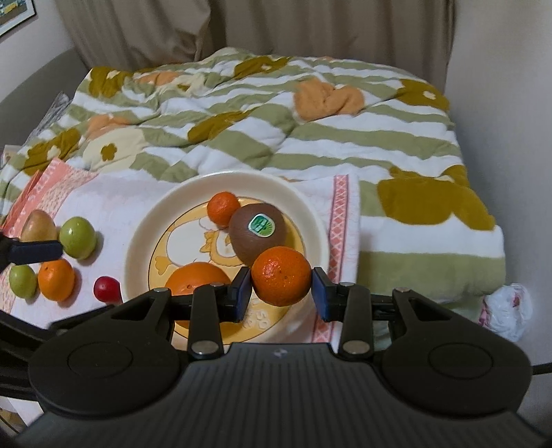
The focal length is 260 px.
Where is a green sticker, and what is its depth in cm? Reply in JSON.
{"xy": [261, 224], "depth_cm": 21.7}
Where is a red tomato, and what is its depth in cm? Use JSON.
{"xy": [106, 286], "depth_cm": 21.9}
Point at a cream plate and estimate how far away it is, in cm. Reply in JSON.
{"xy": [175, 235], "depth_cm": 26.9}
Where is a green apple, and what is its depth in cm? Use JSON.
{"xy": [77, 234], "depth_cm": 24.3}
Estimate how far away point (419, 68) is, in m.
1.00
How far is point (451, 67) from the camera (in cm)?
79.1
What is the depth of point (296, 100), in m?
0.68
